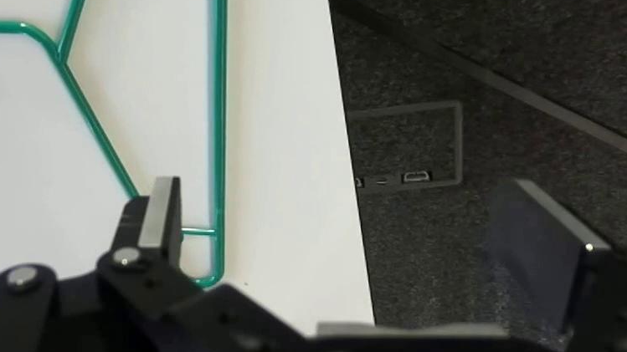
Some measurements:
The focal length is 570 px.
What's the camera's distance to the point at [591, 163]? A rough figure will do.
About 1.35m
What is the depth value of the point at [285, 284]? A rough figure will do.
About 0.51m
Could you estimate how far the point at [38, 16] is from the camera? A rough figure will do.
About 0.37m
